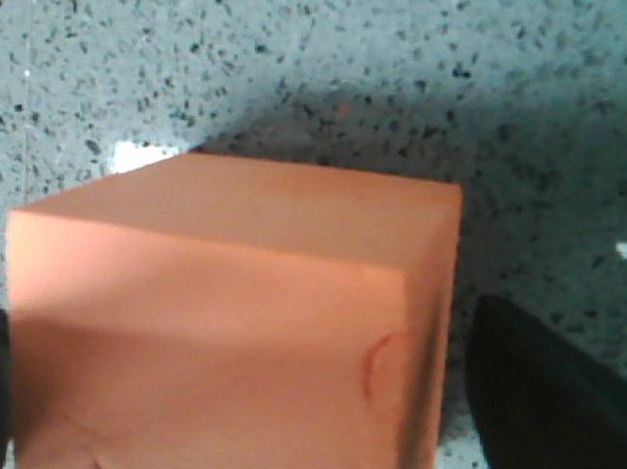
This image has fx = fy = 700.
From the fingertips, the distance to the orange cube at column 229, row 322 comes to 2.8cm.
